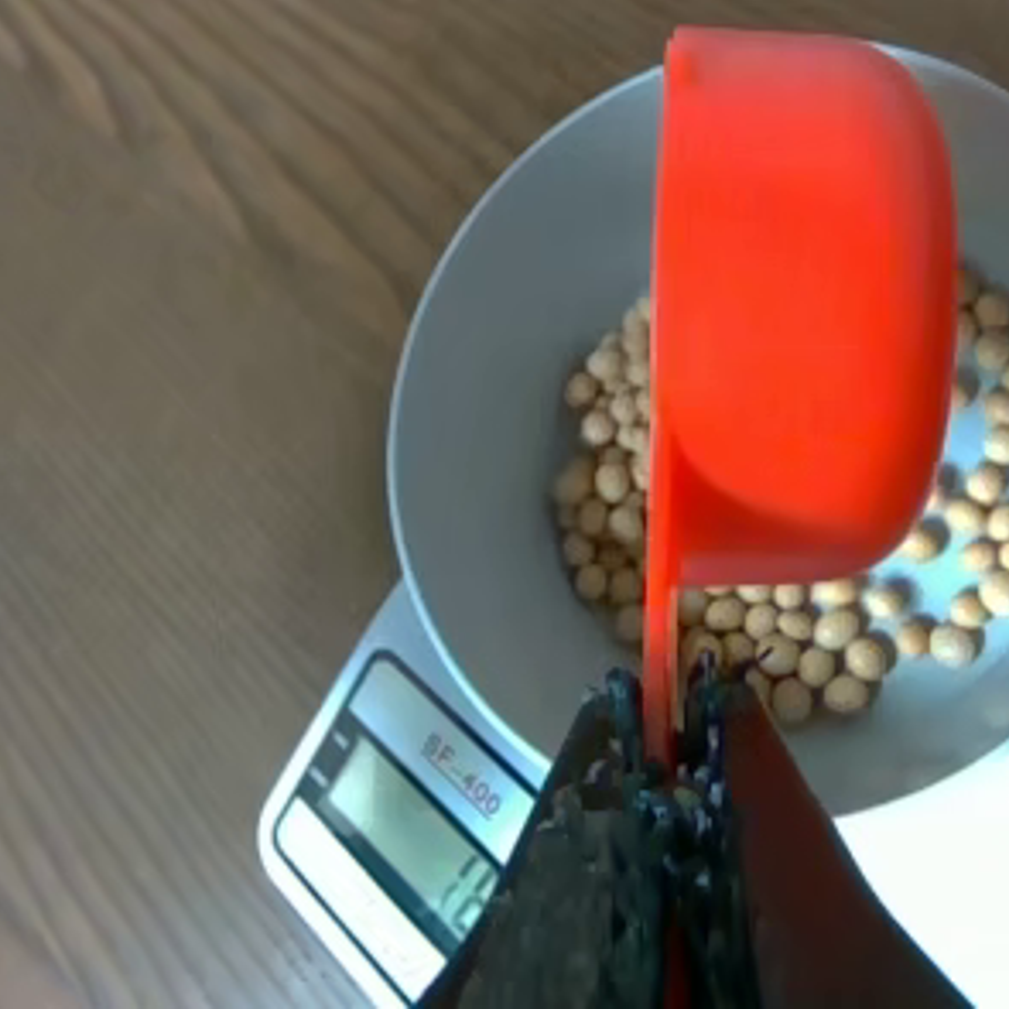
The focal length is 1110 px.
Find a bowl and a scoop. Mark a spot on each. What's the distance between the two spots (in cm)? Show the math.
Bowl: at (538, 278), depth ≈ 19.9 cm
Scoop: at (805, 182), depth ≈ 9.7 cm
Offset across the image ≈ 3.2 cm
Depth offset = 19.9 - 9.7 = 10.2 cm
Total distance = sqrt(offset across the image^2 + depth offset^2) = sqrt(3.2^2 + 10.2^2) = 10.7 cm
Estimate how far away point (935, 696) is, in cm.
17.5
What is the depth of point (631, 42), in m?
0.289
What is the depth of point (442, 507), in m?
0.184
